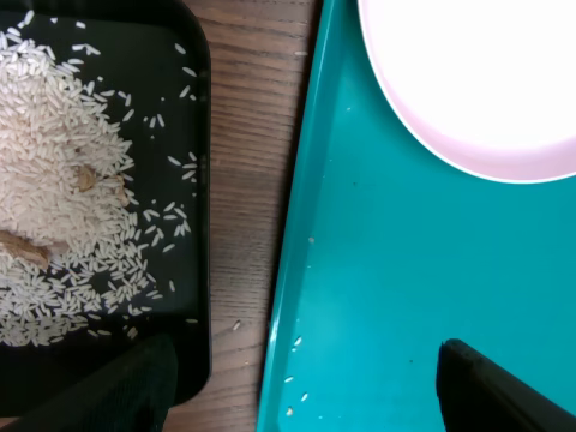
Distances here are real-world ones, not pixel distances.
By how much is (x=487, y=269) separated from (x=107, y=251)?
0.216 metres

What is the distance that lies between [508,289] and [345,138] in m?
0.145

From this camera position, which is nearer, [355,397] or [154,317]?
[154,317]

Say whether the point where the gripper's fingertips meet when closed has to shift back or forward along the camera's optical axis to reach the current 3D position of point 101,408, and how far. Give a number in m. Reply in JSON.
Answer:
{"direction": "back", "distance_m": 0.031}

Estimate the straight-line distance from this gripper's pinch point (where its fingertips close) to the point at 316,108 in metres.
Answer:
0.122

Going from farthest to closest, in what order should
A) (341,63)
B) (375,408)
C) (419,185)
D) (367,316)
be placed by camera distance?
1. (375,408)
2. (367,316)
3. (419,185)
4. (341,63)

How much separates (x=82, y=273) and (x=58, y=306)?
0.025m

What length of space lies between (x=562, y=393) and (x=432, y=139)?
23.0 cm

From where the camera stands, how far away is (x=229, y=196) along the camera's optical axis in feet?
0.671

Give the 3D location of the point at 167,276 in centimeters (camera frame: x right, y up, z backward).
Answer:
(-6.4, -3.2, -21.2)

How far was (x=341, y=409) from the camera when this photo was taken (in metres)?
0.255

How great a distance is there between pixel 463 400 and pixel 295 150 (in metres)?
0.145

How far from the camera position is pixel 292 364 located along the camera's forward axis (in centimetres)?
23.9

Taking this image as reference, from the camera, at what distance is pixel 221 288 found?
0.222m

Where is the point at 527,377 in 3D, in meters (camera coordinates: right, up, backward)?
(0.169, -0.114, -0.264)

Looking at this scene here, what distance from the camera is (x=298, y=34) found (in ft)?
0.595

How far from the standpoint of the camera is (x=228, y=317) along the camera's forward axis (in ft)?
0.750

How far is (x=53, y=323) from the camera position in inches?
8.43

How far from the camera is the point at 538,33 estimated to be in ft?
0.606

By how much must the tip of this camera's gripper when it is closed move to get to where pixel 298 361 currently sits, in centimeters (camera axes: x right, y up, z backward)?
(0.2, -5.6, -14.4)

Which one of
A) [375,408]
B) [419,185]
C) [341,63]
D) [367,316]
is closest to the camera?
[341,63]

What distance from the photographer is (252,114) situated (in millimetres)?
192

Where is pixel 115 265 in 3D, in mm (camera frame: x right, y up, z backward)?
(-89, -26, -207)

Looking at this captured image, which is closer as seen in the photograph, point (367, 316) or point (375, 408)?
point (367, 316)

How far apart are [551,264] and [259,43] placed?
8.51 inches

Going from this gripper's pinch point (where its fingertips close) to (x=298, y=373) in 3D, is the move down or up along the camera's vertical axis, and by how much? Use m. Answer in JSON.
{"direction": "down", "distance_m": 0.064}

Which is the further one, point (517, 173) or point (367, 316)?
point (367, 316)
